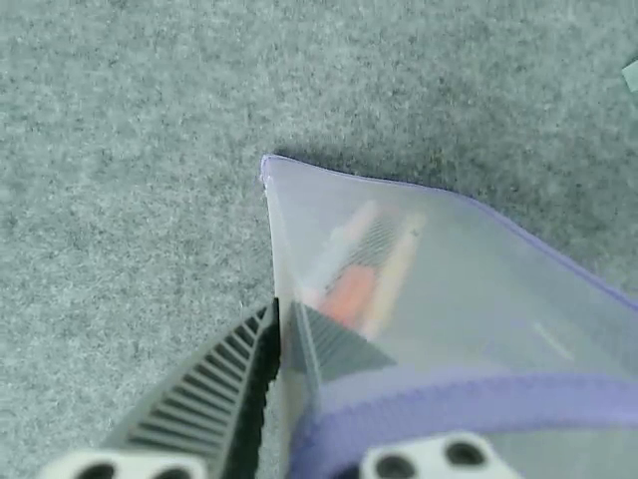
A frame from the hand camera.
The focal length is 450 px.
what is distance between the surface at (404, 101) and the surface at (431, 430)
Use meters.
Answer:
My estimate is 0.230m.
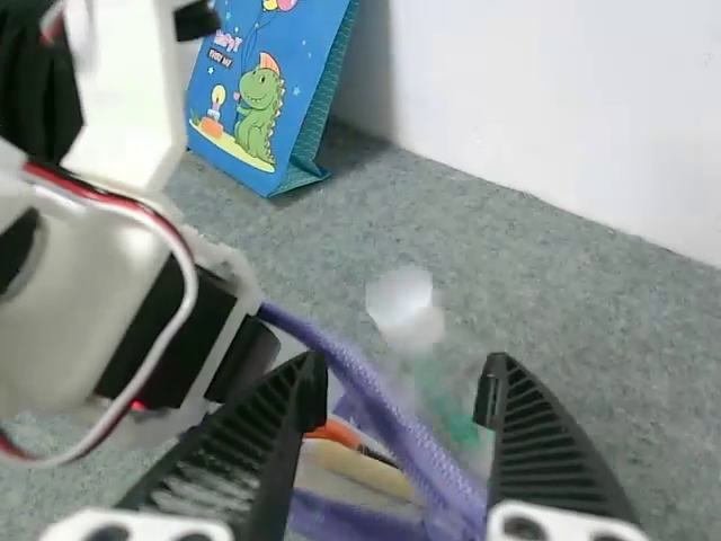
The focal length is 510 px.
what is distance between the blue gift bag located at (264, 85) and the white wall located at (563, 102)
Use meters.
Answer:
My estimate is 0.298m.
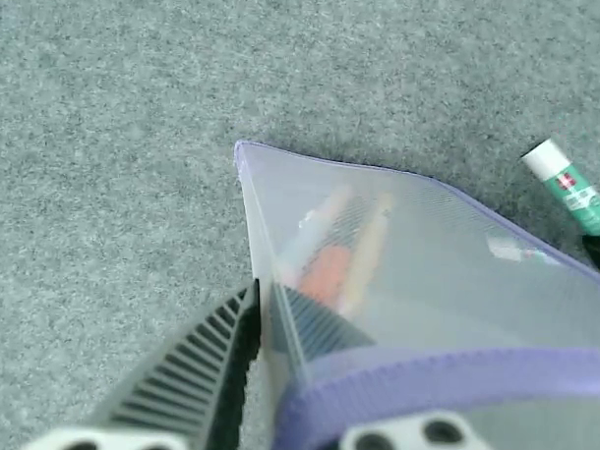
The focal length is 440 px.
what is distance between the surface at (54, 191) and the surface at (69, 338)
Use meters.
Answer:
My estimate is 0.097m.
